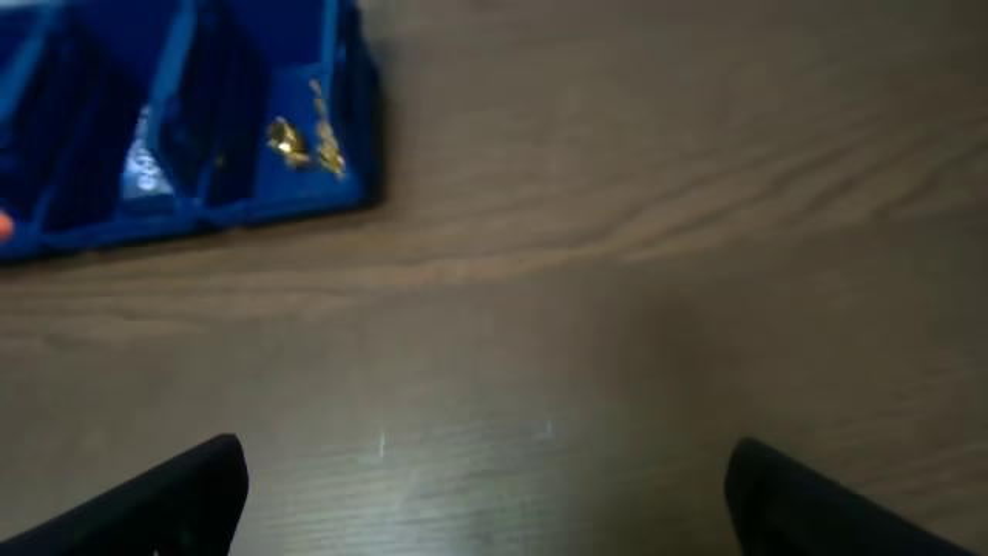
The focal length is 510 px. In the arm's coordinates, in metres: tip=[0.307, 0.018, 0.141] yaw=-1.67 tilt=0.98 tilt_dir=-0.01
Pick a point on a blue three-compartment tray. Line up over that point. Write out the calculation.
Blue three-compartment tray: at (115, 130)
Where the gripper would land: (532, 499)
Offset right in the image ≈ -0.294 m
Offset up in the image ≈ 0.233 m
Image right, in the arm's axes = (cos(yaw), sin(yaw)) = (cos(-1.67), sin(-1.67)) = (-0.099, -0.995)
Image up, in the arm's axes = (-sin(yaw), cos(yaw)) = (0.995, -0.099)
Move = offset right × image right + offset up × image up = -0.294 × (-0.099, -0.995) + 0.233 × (0.995, -0.099) = (0.261, 0.269) m
Target = tip + move = (0.307, 0.018) + (0.261, 0.269) = (0.568, 0.287) m
Length of the move = √(0.261² + 0.269²) = 0.375 m
Lined up already (within 0.02 m)? 0.375 ≥ 0.02, so no
